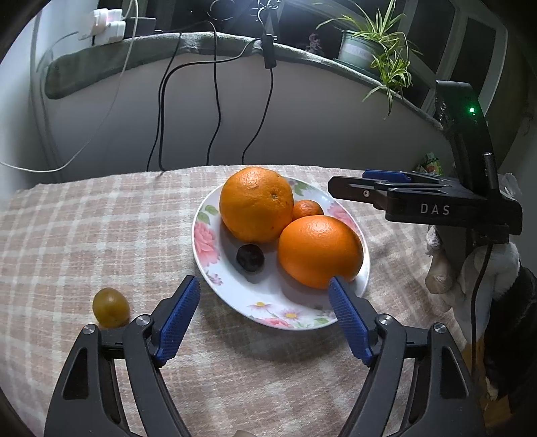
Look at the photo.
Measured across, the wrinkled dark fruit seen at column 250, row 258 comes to 0.026 metres.
